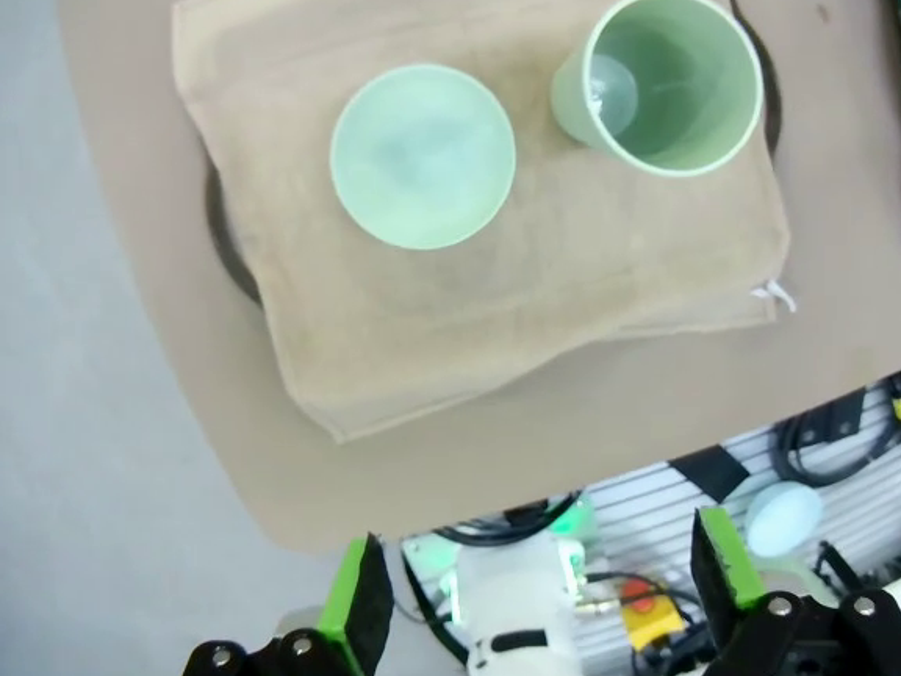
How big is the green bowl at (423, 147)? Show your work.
True size ≈ 12.3 cm
Edge pixels: (330, 157), (515, 157)
Size in the image = 515 − 330 = 185 px
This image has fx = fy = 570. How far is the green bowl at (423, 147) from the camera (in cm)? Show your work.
Distance from the camera = focal length × true size ÷ size in the image = 570 × 12.3 ÷ 185 = 37.9 cm
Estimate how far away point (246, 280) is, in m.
0.394
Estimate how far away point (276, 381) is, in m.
0.429
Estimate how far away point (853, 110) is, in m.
0.437
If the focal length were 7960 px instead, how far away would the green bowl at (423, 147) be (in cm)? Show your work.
Distance from the camera = focal length × true size ÷ size in the image = 7960 × 12.3 ÷ 185 = 529.2 cm
